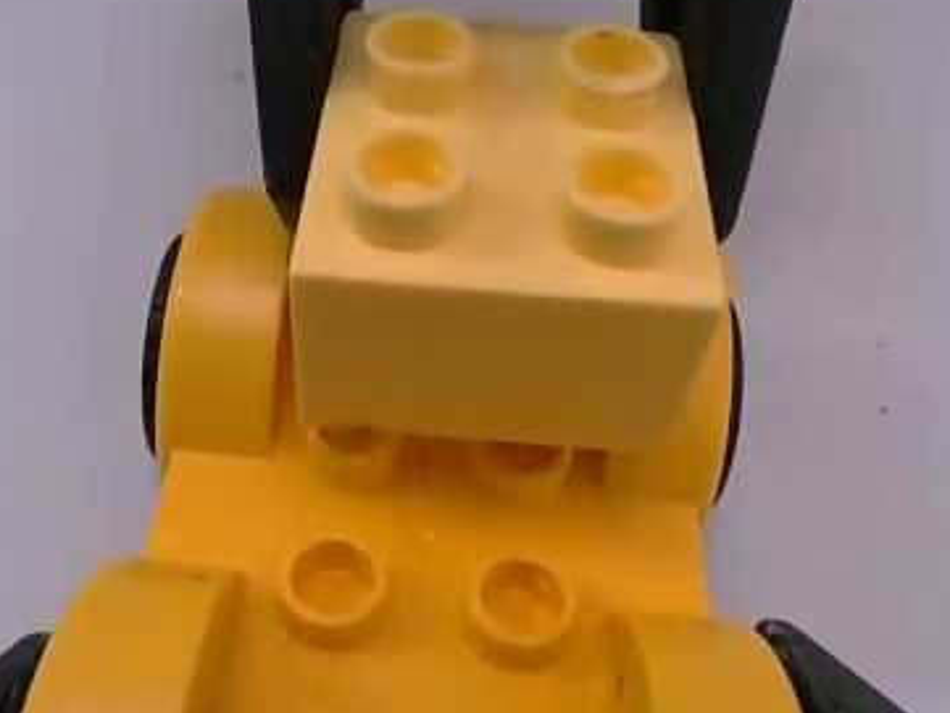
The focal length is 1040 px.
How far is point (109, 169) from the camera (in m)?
0.16
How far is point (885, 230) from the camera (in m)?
0.16
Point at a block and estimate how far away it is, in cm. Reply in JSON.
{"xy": [506, 277], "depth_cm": 7.8}
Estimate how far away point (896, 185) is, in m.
0.17
